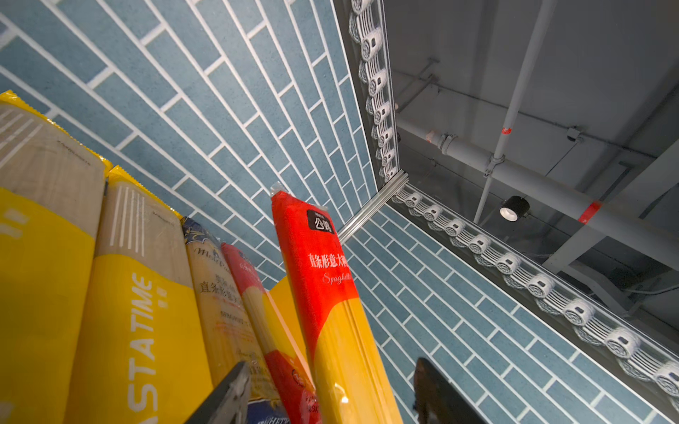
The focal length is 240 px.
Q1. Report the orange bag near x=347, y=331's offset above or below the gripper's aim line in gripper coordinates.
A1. 3.8 cm down

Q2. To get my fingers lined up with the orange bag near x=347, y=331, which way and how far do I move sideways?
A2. 1.3 cm right

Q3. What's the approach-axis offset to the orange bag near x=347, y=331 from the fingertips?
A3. roughly 5.1 cm

